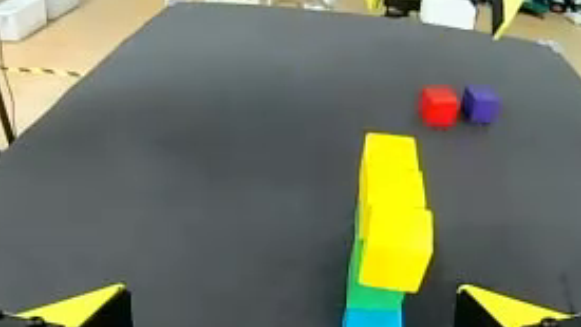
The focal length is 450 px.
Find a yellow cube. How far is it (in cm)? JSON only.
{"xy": [396, 247], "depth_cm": 19.4}
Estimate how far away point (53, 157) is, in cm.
36.4
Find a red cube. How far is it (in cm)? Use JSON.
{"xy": [438, 108], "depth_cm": 44.0}
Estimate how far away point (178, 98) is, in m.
0.46
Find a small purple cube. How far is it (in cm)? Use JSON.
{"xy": [480, 104], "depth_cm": 44.9}
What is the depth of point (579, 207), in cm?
35.0
